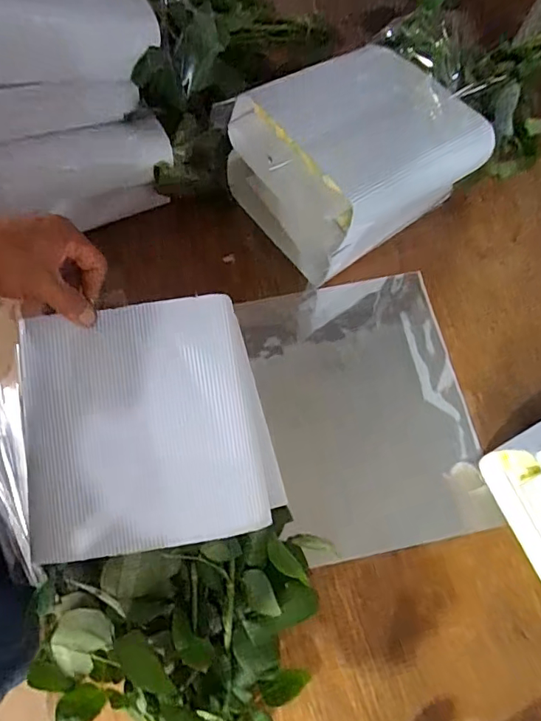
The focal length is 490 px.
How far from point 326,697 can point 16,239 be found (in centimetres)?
51.0

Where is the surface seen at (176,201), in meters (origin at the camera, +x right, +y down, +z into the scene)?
(-0.125, -0.209, 0.649)

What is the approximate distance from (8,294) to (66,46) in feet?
0.721

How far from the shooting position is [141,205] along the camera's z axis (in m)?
0.625

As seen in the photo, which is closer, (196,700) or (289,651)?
(196,700)

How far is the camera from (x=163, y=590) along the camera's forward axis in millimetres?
419

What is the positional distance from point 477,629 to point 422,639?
0.058 m

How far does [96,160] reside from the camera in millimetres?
519

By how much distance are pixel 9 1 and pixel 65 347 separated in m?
0.257

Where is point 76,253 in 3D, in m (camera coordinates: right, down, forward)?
(-0.161, -0.088, 0.404)

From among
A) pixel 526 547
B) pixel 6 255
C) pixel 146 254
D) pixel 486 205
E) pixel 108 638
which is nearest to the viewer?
pixel 6 255

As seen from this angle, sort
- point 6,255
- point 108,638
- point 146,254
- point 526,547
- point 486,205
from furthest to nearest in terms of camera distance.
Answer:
1. point 146,254
2. point 486,205
3. point 526,547
4. point 108,638
5. point 6,255

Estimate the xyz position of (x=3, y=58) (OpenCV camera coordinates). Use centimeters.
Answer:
(-21.7, -24.5, 39.8)

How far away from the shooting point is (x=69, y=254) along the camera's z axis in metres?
0.401

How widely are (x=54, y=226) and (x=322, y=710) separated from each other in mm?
515

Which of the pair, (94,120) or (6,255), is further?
(94,120)

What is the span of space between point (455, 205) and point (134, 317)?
45.9 centimetres

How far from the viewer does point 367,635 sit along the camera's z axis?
0.507 meters

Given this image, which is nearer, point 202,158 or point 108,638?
point 108,638

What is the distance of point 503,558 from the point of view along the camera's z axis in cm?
52.6

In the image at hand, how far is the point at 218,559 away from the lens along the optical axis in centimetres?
42.2

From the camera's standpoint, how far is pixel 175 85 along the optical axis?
51.9 centimetres

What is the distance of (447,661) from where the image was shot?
0.501 m
